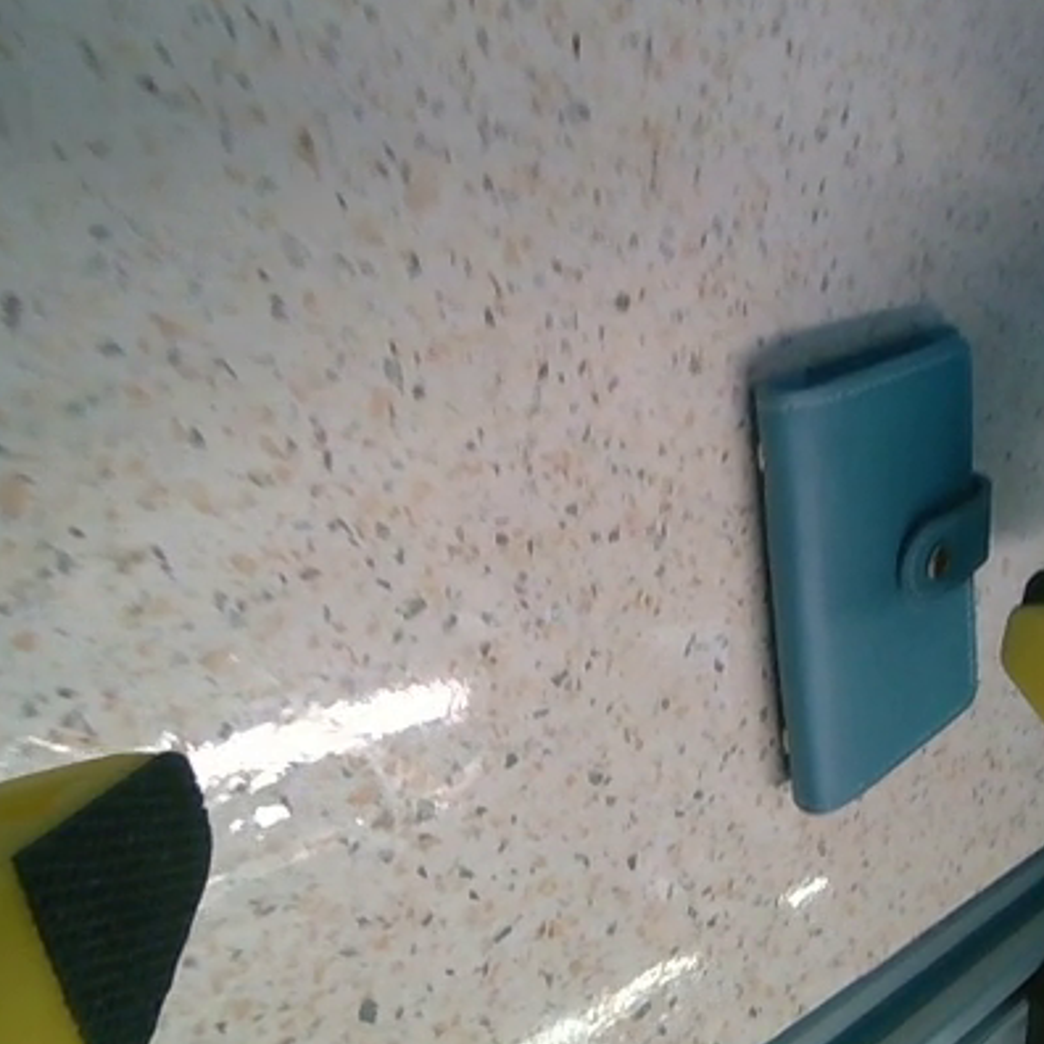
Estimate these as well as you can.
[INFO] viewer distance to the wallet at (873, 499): 24 centimetres
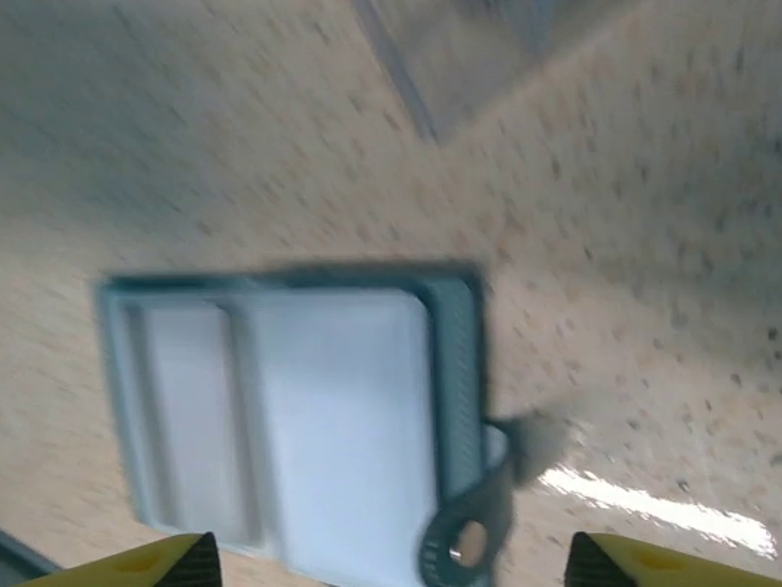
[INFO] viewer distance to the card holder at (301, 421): 18 centimetres
